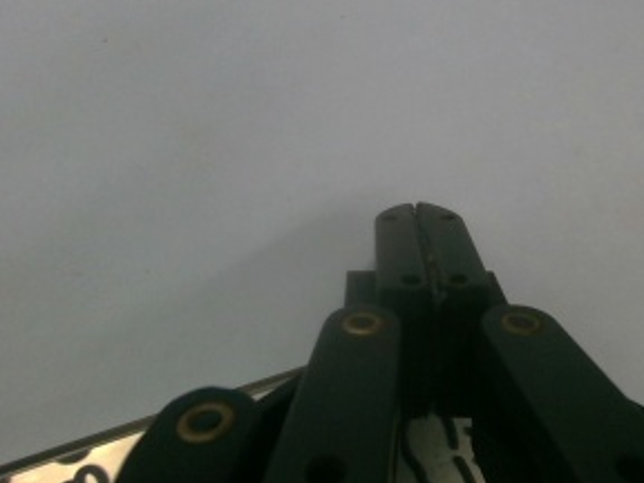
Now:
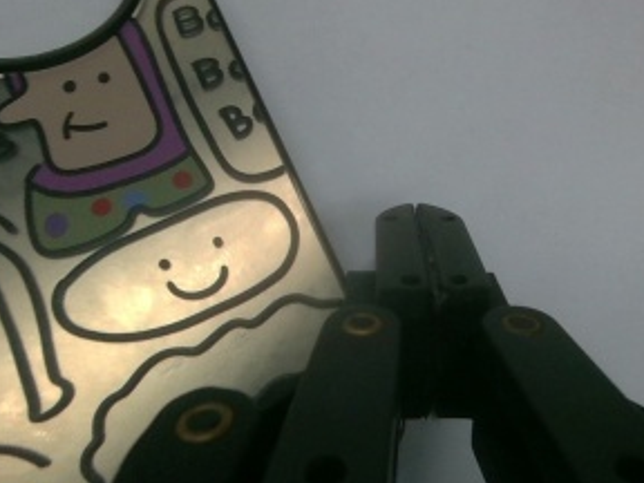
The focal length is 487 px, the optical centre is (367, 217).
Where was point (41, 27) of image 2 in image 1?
out of view
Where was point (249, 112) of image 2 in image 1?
moved
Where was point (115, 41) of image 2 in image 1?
out of view
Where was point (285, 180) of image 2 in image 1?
moved
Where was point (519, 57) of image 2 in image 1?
out of view
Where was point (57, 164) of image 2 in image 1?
out of view
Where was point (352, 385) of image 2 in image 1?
on the gripper
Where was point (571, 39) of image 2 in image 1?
out of view
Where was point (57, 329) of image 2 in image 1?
out of view
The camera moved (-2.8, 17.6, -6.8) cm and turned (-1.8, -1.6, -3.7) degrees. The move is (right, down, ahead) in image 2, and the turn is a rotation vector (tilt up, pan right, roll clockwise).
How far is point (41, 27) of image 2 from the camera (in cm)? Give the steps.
Same point in image 1: out of view, so can't triangulate
Depth ≈ 12.4 cm
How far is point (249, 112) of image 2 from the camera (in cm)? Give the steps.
Same point in image 1: it moved, so can't triangulate
Depth ≈ 11.0 cm
